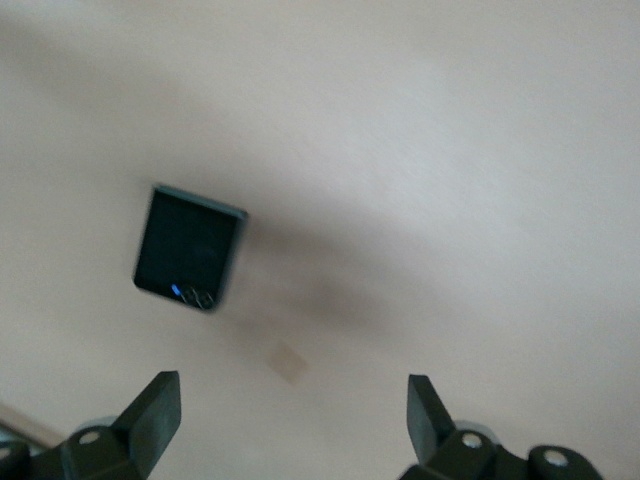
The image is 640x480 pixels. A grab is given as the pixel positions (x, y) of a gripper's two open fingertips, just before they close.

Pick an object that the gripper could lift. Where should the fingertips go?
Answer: [[138, 231], [245, 266]]

